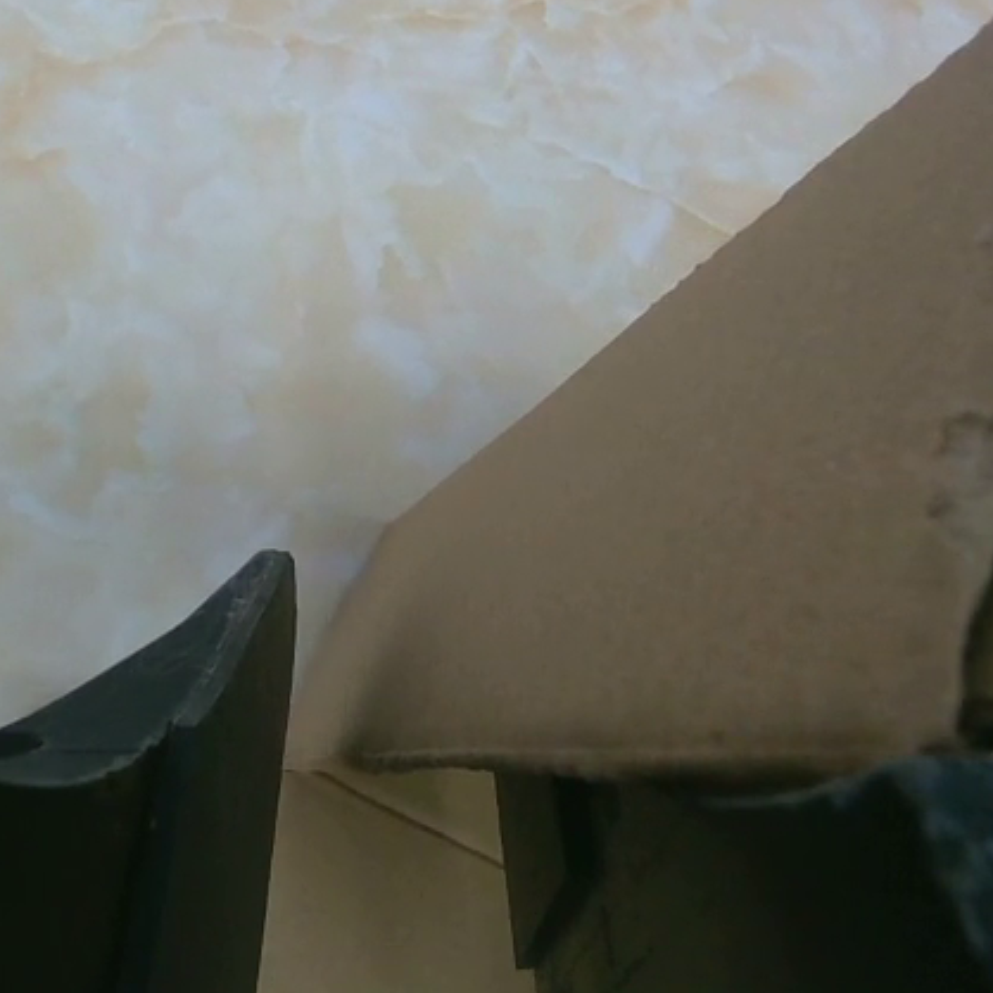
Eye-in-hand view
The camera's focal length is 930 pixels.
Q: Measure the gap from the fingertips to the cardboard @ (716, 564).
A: 78 mm
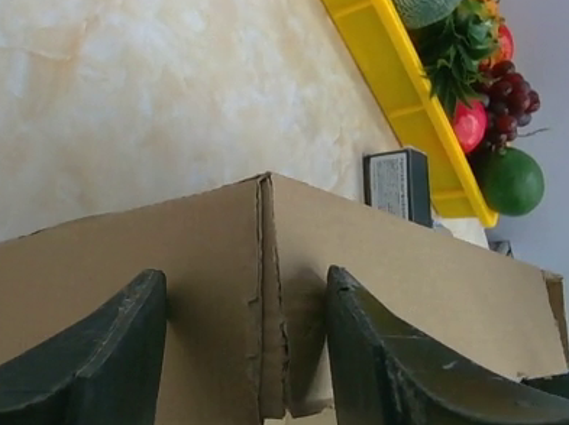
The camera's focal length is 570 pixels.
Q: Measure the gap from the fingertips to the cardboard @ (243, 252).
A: 13 mm
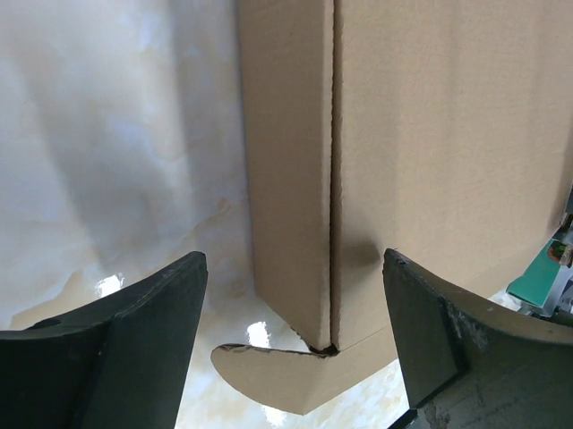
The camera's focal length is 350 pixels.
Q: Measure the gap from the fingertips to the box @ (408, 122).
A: 74 mm
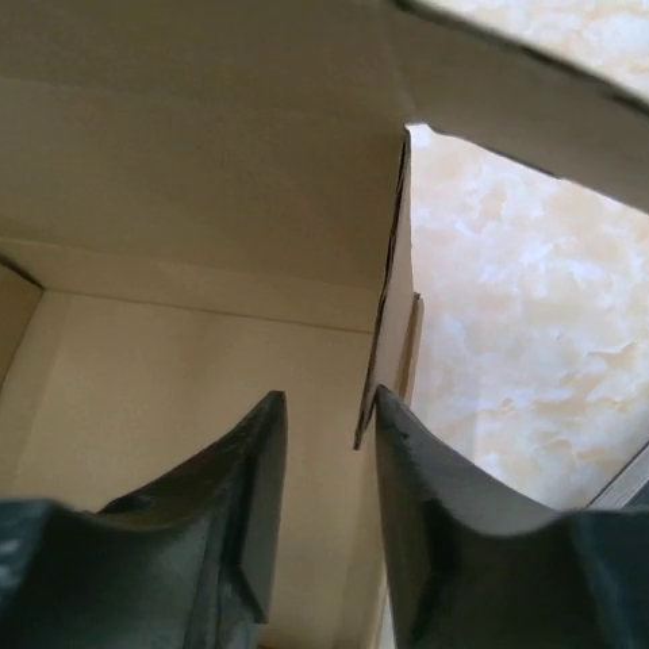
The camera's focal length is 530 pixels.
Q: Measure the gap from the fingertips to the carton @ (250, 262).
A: 121 mm
